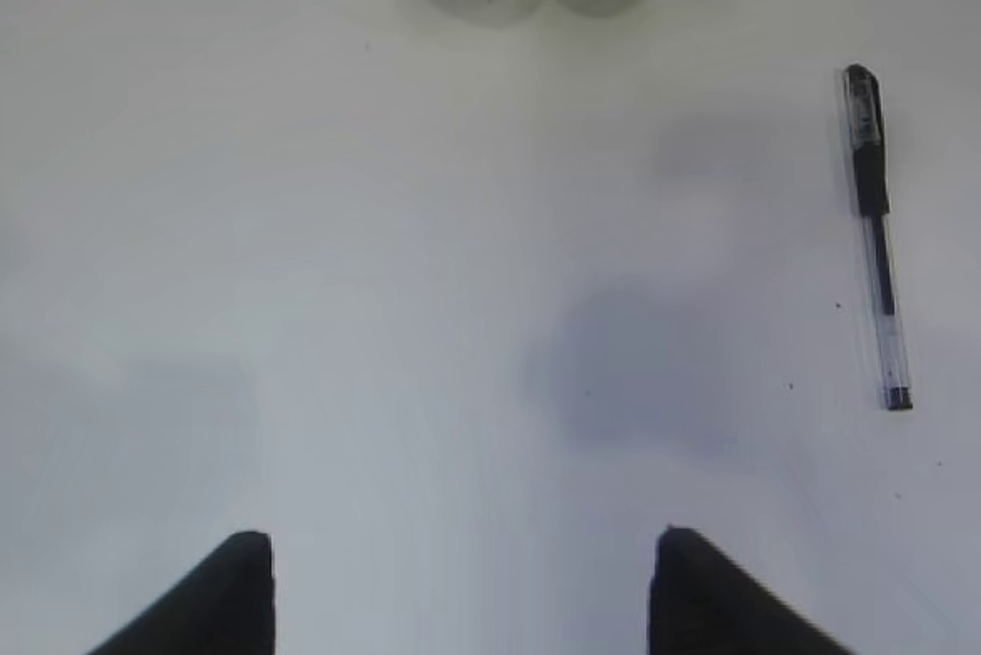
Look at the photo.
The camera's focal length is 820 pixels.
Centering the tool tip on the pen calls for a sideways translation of 178mm to the right.
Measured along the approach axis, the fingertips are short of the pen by 247mm.
